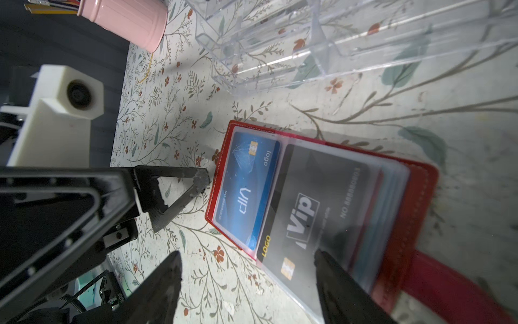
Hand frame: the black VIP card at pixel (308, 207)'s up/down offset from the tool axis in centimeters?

1.0 cm up

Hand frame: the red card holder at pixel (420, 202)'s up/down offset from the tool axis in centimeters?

3.0 cm up

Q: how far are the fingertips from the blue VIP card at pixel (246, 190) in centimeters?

approx. 6.1 cm

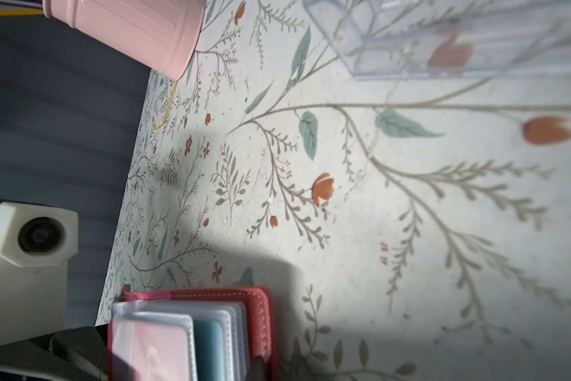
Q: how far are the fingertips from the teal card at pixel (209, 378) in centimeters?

approx. 2.7 cm

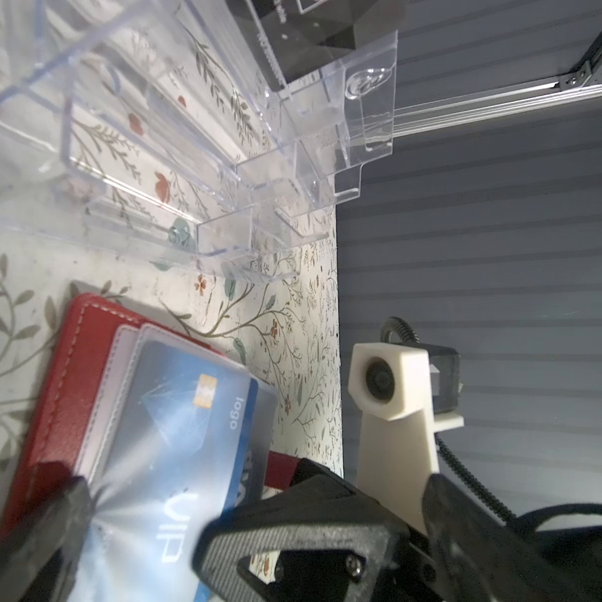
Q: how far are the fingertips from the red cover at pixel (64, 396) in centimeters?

approx. 5.7 cm

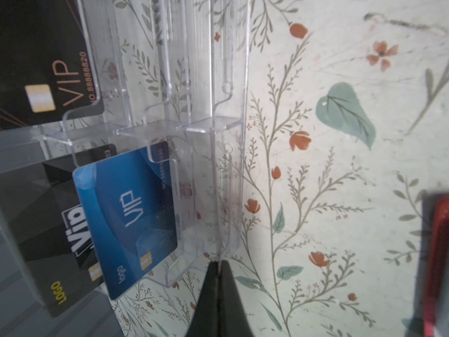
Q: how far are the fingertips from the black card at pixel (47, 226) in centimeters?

approx. 8.5 cm

